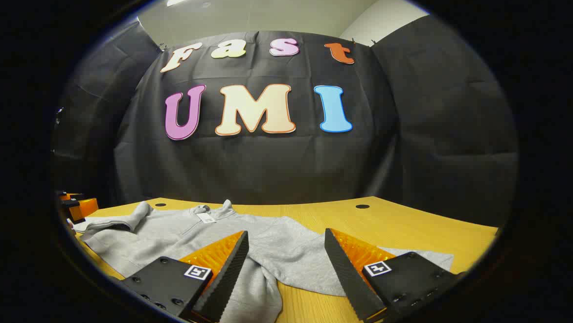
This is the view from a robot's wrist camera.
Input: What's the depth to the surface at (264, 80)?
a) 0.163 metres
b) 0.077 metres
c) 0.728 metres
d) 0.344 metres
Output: c) 0.728 metres
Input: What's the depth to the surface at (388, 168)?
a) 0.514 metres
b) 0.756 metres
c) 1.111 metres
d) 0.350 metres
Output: b) 0.756 metres
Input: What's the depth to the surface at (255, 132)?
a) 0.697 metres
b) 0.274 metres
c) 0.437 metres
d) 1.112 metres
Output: a) 0.697 metres
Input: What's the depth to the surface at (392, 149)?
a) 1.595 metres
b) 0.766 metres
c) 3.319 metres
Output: b) 0.766 metres
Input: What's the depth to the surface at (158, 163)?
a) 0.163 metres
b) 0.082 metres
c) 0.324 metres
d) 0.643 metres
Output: d) 0.643 metres
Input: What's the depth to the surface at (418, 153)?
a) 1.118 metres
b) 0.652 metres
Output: b) 0.652 metres
